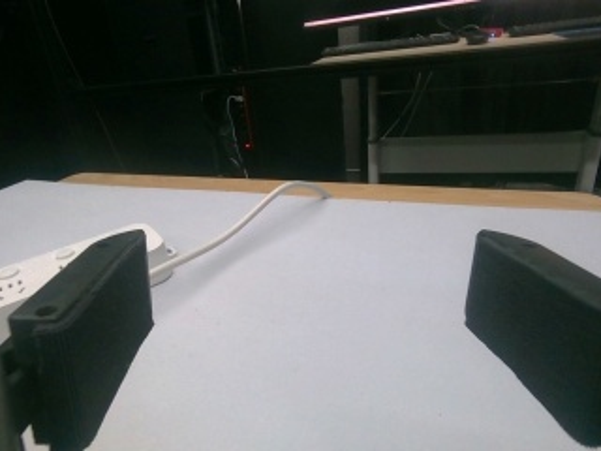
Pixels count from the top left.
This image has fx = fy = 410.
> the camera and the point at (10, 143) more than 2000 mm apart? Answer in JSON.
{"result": false}
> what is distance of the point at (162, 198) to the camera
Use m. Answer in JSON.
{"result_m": 0.514}
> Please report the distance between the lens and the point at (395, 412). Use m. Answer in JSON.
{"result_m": 0.203}
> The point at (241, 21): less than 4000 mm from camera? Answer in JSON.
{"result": true}
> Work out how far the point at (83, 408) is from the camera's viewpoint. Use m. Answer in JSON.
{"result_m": 0.064}
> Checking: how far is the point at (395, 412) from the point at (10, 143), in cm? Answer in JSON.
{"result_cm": 132.0}
